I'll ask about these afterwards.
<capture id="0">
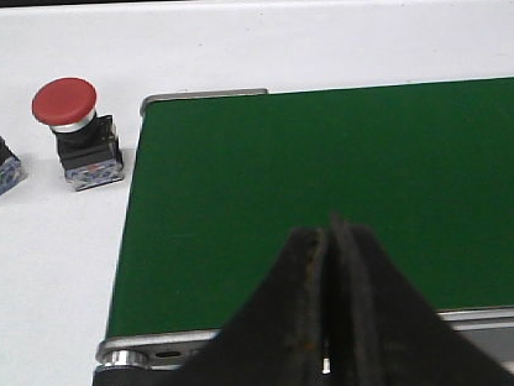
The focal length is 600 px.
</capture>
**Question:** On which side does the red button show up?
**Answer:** left

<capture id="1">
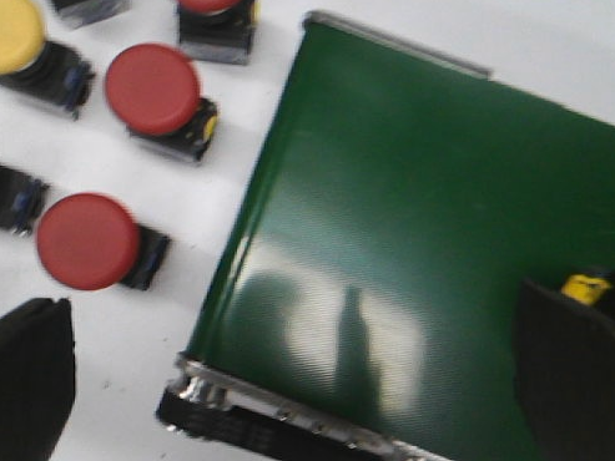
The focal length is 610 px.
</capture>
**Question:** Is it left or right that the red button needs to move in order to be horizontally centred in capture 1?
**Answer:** right

